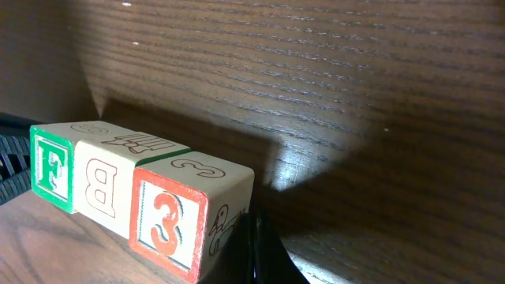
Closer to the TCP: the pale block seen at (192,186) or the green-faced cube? The pale block.
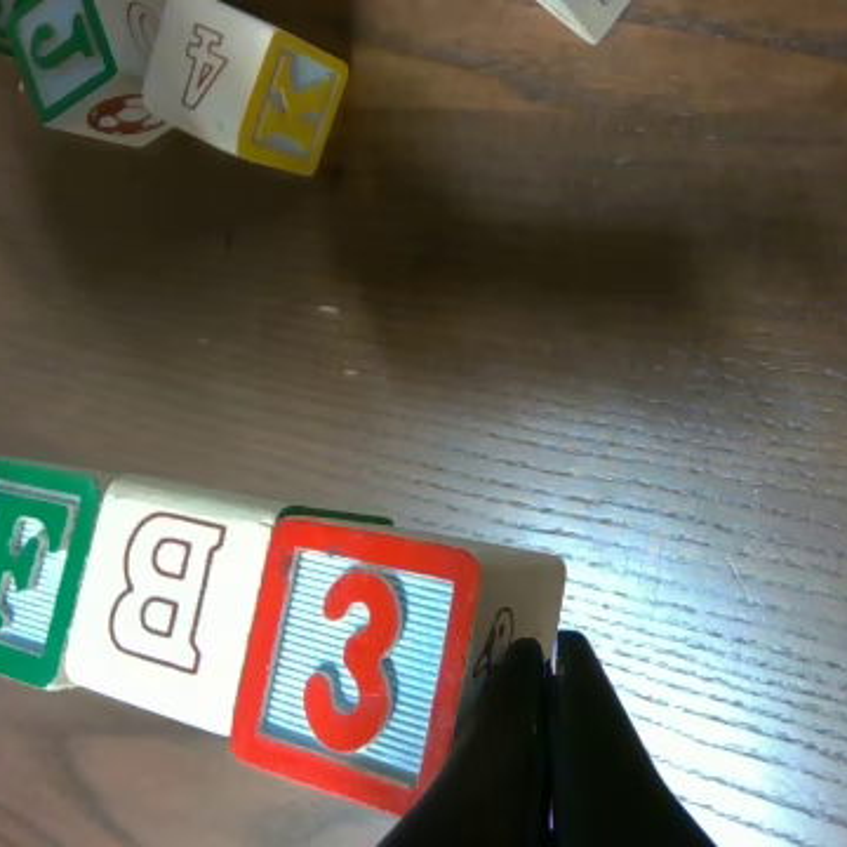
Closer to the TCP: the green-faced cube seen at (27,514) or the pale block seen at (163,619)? The pale block.
